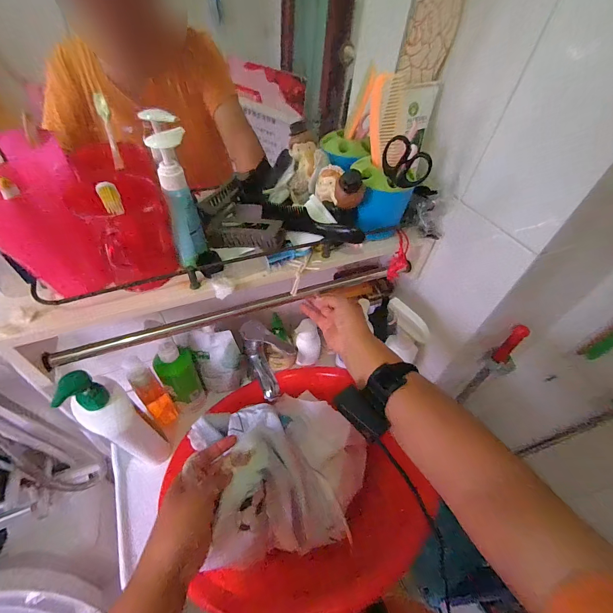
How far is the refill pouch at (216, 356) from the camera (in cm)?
58.9
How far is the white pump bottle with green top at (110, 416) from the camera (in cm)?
48.1
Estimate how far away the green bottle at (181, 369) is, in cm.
56.2
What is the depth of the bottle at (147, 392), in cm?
55.4
